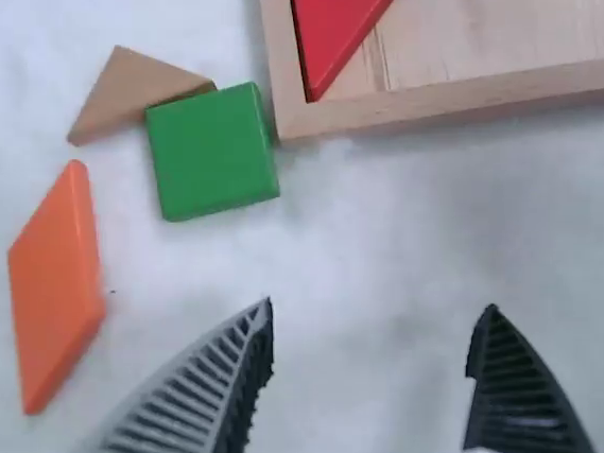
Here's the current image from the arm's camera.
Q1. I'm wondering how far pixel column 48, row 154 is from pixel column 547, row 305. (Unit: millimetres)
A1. Straight line: 154mm.

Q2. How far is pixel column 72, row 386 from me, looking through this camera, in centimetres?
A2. 13.9cm or so.

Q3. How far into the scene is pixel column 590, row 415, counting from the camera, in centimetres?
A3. Maybe 12.3cm.

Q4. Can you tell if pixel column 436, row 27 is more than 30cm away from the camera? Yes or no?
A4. No

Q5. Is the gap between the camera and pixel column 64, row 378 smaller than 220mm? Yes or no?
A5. Yes

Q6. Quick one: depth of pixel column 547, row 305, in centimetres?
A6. Estimated at 12.9cm.

